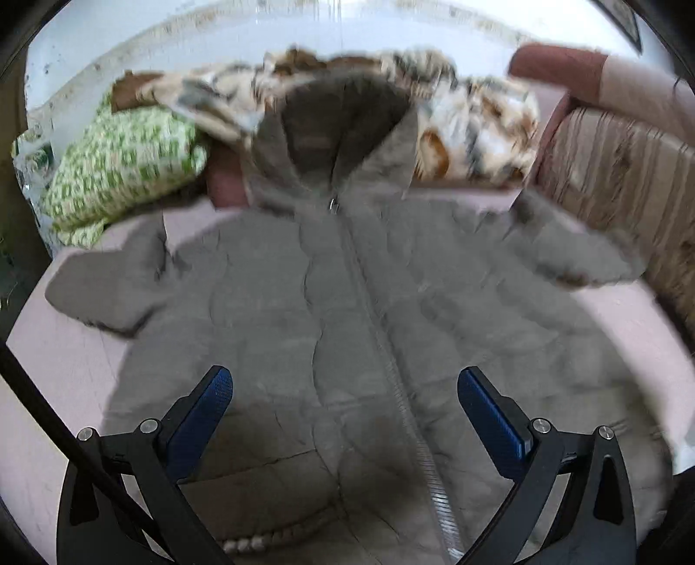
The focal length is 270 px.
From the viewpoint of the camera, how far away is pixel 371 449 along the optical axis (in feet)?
0.495

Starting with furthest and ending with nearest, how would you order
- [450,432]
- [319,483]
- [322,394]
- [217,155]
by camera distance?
[217,155]
[322,394]
[450,432]
[319,483]

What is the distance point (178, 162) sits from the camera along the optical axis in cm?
37.0

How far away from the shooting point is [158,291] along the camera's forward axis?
244 millimetres

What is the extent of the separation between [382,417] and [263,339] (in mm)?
117

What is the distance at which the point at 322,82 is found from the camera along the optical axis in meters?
0.295

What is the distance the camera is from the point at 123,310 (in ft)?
0.691

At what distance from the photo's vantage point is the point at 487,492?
11.8 cm

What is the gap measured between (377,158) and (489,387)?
408 millimetres

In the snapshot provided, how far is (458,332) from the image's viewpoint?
0.226m

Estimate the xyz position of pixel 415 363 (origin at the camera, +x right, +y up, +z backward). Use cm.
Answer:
(5.6, -5.9, -20.5)

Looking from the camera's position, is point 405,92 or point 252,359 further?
point 405,92

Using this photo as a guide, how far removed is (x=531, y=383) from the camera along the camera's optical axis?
17.6cm

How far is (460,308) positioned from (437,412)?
0.116 metres

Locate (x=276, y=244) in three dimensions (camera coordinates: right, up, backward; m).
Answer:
(-0.091, 0.060, -0.337)

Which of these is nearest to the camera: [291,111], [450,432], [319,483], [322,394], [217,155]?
[319,483]

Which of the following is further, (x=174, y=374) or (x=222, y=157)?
(x=222, y=157)

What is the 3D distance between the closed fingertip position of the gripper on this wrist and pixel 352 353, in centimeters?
8.4

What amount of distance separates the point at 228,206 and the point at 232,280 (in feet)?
1.061

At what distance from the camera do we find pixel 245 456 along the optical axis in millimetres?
143

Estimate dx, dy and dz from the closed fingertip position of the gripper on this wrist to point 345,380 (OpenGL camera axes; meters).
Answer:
(0.000, -0.033, -0.063)

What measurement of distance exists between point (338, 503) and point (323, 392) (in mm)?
82

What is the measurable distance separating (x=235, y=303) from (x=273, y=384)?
0.106 metres

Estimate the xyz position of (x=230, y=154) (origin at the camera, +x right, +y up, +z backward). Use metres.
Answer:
(-0.240, 0.281, -0.467)

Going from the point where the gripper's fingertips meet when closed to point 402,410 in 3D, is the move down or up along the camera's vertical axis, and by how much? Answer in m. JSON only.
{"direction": "down", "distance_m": 0.050}

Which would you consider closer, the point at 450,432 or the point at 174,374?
the point at 450,432

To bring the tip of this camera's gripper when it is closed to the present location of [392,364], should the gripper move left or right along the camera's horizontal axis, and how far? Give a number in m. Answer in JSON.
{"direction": "right", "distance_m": 0.037}
